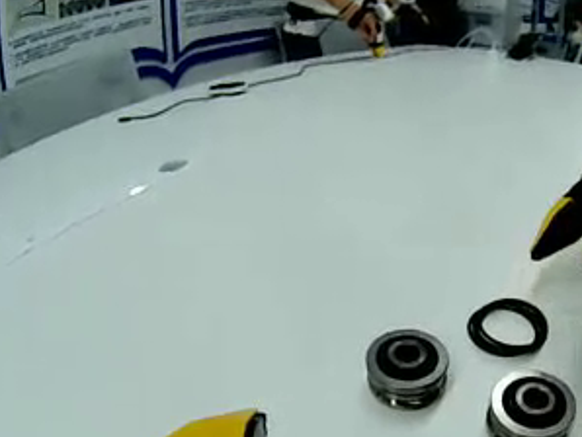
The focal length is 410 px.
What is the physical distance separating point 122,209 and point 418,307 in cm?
34.5

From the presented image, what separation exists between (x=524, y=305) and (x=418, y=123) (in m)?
0.42

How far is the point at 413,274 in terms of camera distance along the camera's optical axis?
0.28 metres

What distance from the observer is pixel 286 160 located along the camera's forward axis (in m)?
0.50

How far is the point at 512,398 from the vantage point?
0.16m

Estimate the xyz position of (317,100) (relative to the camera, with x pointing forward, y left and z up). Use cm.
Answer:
(77.6, -4.3, 22.5)

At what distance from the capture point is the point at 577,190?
0.23 meters

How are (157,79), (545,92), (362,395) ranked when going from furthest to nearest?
(157,79), (545,92), (362,395)

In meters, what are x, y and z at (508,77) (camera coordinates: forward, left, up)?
(0.919, -0.543, 0.379)

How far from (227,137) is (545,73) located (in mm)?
954

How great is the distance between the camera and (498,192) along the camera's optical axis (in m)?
0.37

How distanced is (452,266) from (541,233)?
0.07m

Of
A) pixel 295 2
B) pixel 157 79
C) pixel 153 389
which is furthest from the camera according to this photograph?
pixel 157 79

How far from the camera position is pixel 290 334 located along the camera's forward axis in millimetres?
247

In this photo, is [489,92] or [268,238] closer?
[268,238]

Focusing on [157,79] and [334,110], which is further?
[157,79]

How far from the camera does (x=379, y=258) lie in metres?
0.30

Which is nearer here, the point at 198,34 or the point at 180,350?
the point at 180,350

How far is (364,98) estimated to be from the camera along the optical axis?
0.76m

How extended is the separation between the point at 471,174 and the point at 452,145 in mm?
97

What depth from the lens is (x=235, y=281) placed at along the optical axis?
303 millimetres

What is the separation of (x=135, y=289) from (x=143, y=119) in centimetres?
61.4

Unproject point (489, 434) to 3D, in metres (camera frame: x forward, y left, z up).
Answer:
(0.160, -0.087, -0.104)
